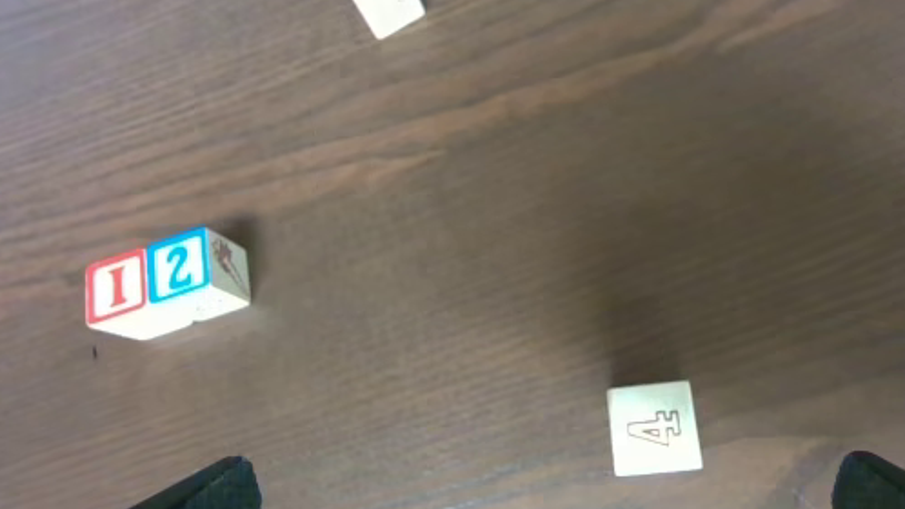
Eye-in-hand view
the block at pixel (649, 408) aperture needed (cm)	3
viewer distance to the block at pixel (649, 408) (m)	0.21
